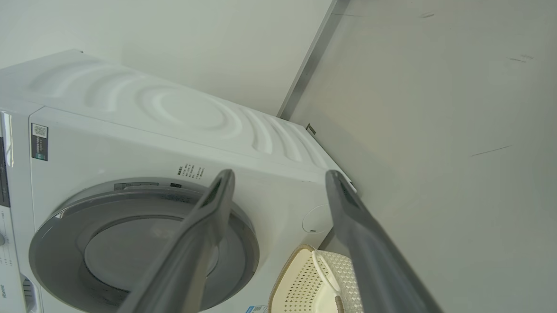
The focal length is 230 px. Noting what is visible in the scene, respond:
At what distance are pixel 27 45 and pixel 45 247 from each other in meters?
0.783

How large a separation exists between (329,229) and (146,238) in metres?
0.481

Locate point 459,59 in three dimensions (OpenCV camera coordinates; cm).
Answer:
(37.5, -20.0, 49.0)

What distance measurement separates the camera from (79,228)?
1.425 ft

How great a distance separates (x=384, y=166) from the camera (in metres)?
0.594

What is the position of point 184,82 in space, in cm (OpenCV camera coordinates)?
(-38.0, -30.2, 94.6)

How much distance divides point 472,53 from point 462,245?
373 mm

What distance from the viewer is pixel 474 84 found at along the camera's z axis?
452mm

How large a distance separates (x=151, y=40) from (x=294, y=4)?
54.1 centimetres

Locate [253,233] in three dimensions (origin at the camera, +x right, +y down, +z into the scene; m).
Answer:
(-0.059, 0.183, 0.538)

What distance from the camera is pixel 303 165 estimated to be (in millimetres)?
632

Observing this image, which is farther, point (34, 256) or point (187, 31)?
point (187, 31)

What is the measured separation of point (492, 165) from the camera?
387 millimetres

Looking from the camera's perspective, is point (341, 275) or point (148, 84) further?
point (148, 84)

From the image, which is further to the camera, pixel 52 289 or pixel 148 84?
pixel 148 84

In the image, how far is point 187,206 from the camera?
1.422 ft

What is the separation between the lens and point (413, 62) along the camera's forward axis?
0.601 m

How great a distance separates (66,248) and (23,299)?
22.4 cm

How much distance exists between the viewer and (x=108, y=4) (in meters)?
0.753

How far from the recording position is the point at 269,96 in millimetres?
1050

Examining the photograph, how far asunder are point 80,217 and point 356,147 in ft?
2.293

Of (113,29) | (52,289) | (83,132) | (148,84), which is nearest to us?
(83,132)

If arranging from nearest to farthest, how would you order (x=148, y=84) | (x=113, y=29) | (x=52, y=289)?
(x=52, y=289) < (x=148, y=84) < (x=113, y=29)
